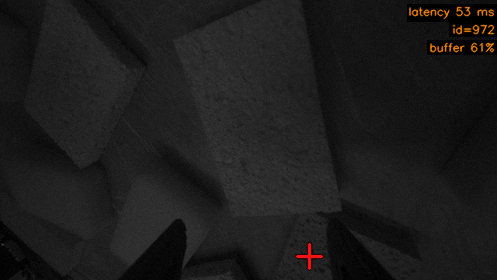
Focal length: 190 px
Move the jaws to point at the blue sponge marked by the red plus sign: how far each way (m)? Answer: right 0.041 m and down 0.061 m
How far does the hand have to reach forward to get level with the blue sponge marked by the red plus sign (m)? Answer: 0.022 m
